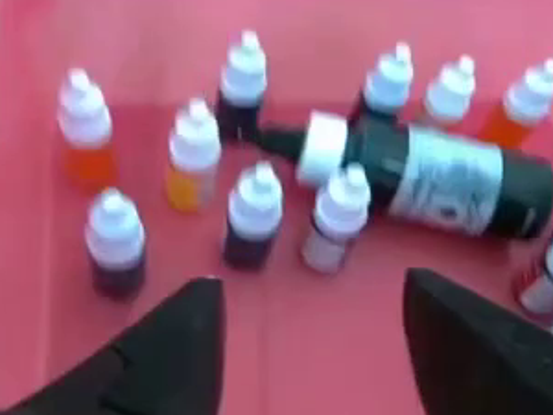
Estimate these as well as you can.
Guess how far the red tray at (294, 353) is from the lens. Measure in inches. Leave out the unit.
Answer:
8
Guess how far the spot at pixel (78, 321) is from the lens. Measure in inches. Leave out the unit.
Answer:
8
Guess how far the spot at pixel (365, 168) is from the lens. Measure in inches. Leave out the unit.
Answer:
8
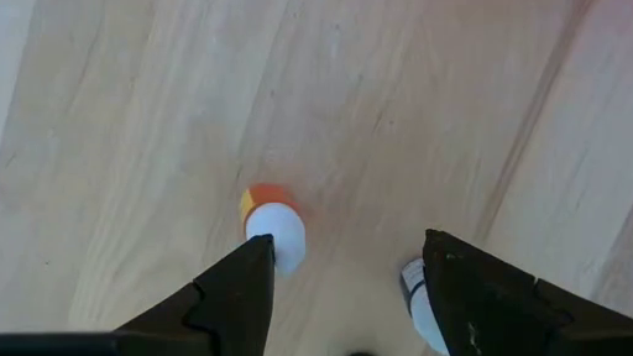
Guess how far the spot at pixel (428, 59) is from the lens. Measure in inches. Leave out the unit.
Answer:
6
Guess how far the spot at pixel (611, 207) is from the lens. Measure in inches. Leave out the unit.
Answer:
6
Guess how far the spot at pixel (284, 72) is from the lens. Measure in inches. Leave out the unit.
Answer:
6
